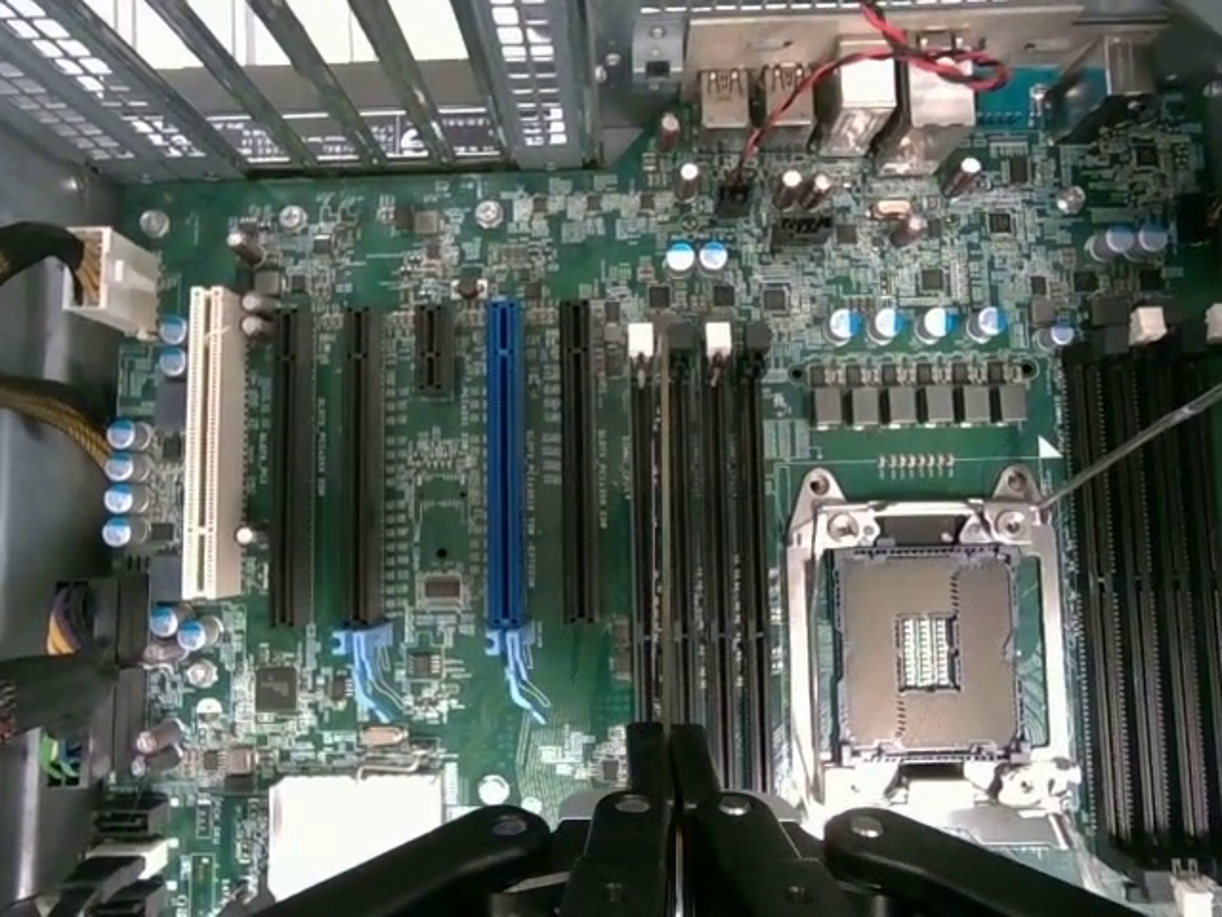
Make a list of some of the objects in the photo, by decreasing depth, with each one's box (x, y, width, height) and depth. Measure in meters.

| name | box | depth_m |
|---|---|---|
| green motherboard | [120, 71, 1089, 844] | 0.216 |
| black expansion slot | [412, 304, 44, 93] | 0.213 |
| black memory slot | [630, 359, 29, 363] | 0.213 |
| blue capacitor | [158, 317, 31, 29] | 0.212 |
| black expansion slot | [340, 309, 44, 318] | 0.212 |
| black expansion slot | [267, 309, 48, 318] | 0.212 |
| blue capacitor | [157, 348, 30, 30] | 0.212 |
| blue expansion slot | [487, 300, 38, 330] | 0.211 |
| black expansion slot | [1065, 338, 157, 539] | 0.211 |
| black expansion slot | [559, 300, 41, 323] | 0.211 |
| black expansion slot | [663, 323, 40, 401] | 0.210 |
| blue capacitor | [105, 418, 48, 33] | 0.209 |
| blue capacitor | [1130, 222, 40, 38] | 0.209 |
| blue capacitor | [1086, 225, 50, 37] | 0.208 |
| white power connector | [63, 227, 97, 109] | 0.207 |
| black memory slot | [701, 357, 42, 430] | 0.206 |
| blue capacitor | [147, 604, 42, 34] | 0.205 |
| white expansion slot | [181, 287, 65, 313] | 0.205 |
| black expansion slot | [737, 323, 36, 470] | 0.197 |
| red cable | [735, 0, 275, 176] | 0.190 |

